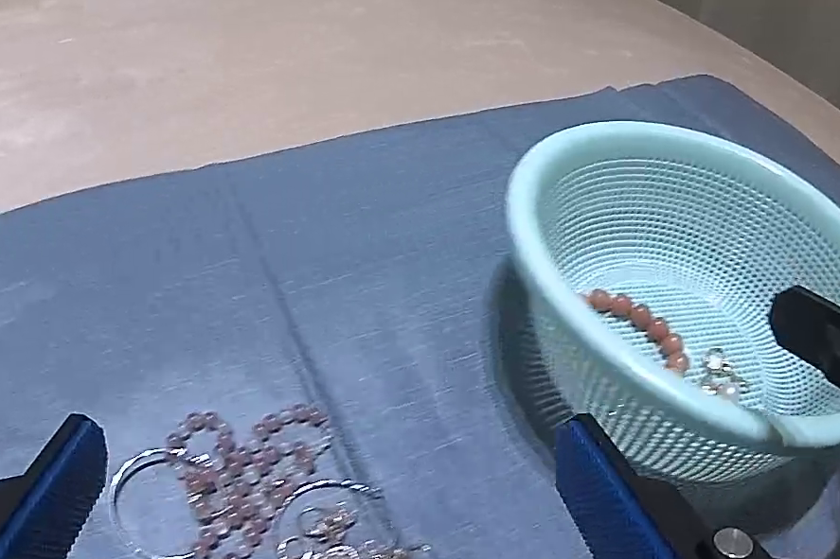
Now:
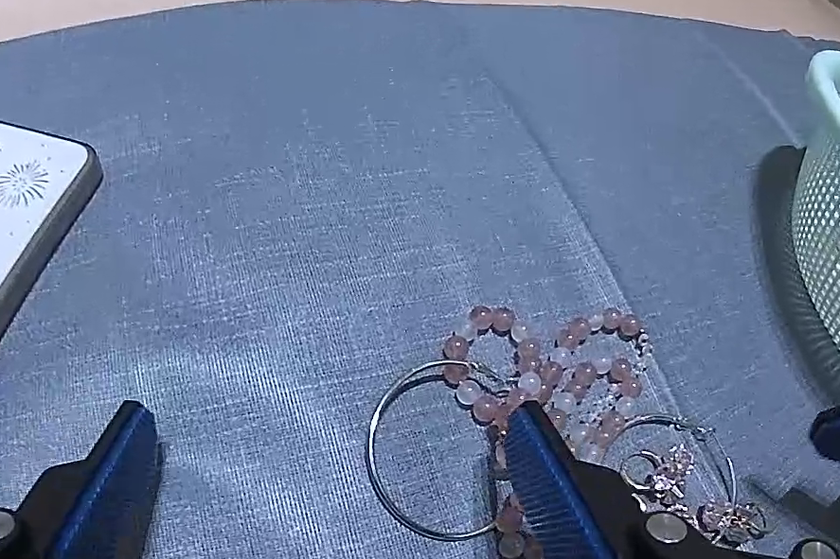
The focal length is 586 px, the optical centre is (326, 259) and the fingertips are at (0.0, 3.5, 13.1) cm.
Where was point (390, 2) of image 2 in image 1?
[185, 172]
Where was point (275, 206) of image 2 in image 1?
[80, 353]
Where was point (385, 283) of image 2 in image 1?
[143, 400]
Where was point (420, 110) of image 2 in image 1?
[188, 265]
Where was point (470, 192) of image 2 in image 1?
[211, 327]
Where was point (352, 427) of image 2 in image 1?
[108, 492]
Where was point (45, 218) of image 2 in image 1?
out of view
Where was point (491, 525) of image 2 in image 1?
[189, 553]
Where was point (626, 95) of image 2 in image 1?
[381, 212]
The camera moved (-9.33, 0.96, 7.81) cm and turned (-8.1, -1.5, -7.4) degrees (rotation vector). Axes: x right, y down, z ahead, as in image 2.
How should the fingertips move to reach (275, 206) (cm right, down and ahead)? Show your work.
Same point in image 1: (80, 353)
Lens distortion: too large to triangulate
Depth ≈ 17.3 cm
Right of the camera = (x − centre x) × depth ÷ focal length = (275 − 326) × 17.3 ÷ 586 = -1.5 cm
Down from the camera = (y − centre y) × depth ÷ focal length = (206 − 259) × 17.3 ÷ 586 = -1.6 cm
From the fingertips = (right, down, depth) − fingertips = (-1.5, -1.6, 17.3) − (0.0, 3.5, 13.1) = (-1.5, -5.1, 4.2) cm
Would the fingertips close on that exact spot? no
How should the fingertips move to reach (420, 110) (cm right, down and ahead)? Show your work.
Same point in image 1: (188, 265)
Lens distortion: small
Without the rotation = (188, 265) rotated by (8.1, 1.5, 7.4) degrees = (208, 165)
Disparity in x = 208 − 420 = -212 px
Pixels from centre = 208 − 326 = -118 px
Depth = (focal length × move right − pixels from centre × move ahead) ÷ disparity = (586 × (-9.33) − (-118) × 7.81) ÷ (-212) = (-5467.38 − (-921.58)) ÷ (-212) = -4545.8 ÷ (-212) = 21.4 cm
Right of the camera ≈ 3.5 cm
Down from the camera ≈ -5.7 cm
From the fingertips = (right, down, depth) − fingertips = (3.5, -5.7, 21.4) − (0.0, 3.5, 13.1) = (3.5, -9.2, 8.3) cm
Would the fingertips close on that exact spot? no
